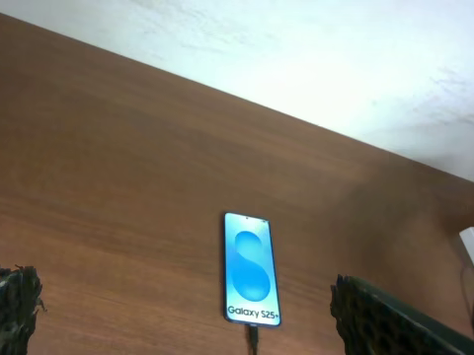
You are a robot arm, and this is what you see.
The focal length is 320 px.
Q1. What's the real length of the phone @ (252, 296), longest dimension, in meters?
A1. 0.153 meters

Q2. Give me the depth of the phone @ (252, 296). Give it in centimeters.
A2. 41.5 centimeters

